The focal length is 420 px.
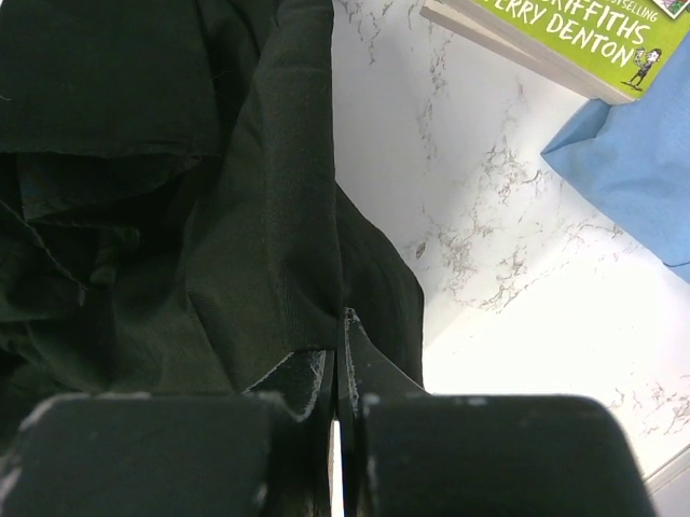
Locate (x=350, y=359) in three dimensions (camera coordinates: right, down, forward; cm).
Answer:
(0.2, 2.3, 9.7)

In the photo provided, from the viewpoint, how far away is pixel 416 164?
30.5 centimetres

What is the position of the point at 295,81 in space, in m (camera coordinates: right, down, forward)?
(-0.022, -0.082, 0.194)

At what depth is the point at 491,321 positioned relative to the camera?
0.33 meters

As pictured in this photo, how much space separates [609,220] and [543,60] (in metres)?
0.13

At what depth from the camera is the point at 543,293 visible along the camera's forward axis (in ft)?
1.06

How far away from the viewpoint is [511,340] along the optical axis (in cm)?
33.6

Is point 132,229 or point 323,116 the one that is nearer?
point 323,116

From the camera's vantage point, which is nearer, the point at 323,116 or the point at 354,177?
the point at 323,116

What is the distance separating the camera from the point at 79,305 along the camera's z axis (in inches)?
13.01

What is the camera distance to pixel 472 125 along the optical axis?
0.29 metres

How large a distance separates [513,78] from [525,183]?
0.237 feet

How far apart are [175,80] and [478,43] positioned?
20.0 cm

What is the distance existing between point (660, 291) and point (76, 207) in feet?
1.35

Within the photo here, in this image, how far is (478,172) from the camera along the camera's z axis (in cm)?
30.2

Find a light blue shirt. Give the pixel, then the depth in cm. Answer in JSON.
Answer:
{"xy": [636, 162], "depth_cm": 26.4}

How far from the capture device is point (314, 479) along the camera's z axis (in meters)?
0.06
